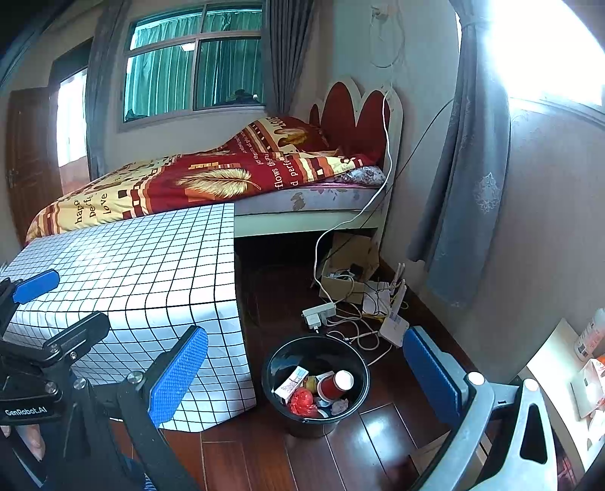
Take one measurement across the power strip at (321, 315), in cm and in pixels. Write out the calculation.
True size ≈ 13.2 cm
Edge pixels: (305, 321), (336, 311)
Size in pixels = √((336 − 305)² + (321 − 311)²) = 33 px
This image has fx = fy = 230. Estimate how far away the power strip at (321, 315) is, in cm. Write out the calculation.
Depth = focal length × true size / size in pixels = 230 × 13.2 / 33 = 92.0 cm
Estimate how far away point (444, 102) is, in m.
0.613
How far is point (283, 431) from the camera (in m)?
0.532
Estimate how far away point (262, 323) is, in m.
0.903
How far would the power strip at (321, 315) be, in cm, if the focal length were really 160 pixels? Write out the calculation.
Depth = focal length × true size / size in pixels = 160 × 13.2 / 33 = 64.0 cm
